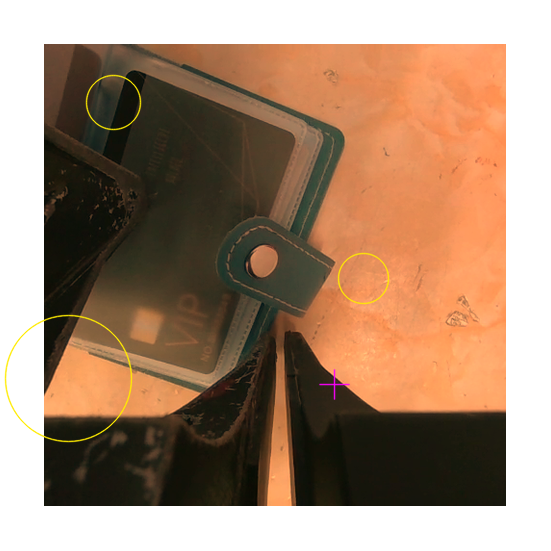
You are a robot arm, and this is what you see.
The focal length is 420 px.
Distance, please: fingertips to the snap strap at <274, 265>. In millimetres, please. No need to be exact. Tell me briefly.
Straight-line range from the fingertips to the snap strap at <274, 265>: 32 mm.
